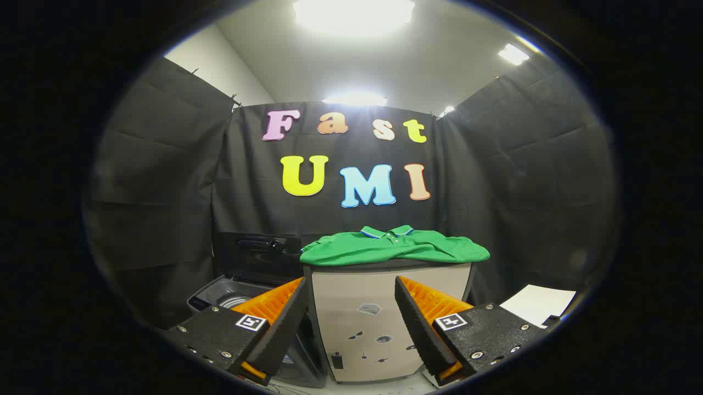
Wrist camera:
> Is it point (251, 98) or point (421, 202) that's closer to the camera? Tell me briefly.
Point (421, 202), by the look of it.
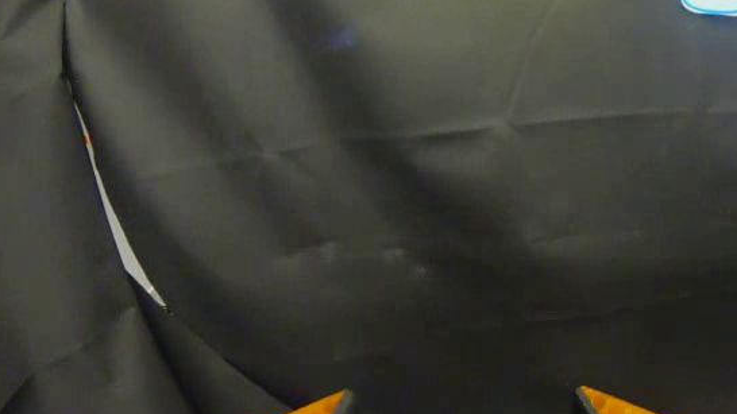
> Is it point (613, 243) or point (637, 43) that's closer to the camera? Tell me briefly.
Point (637, 43), by the look of it.
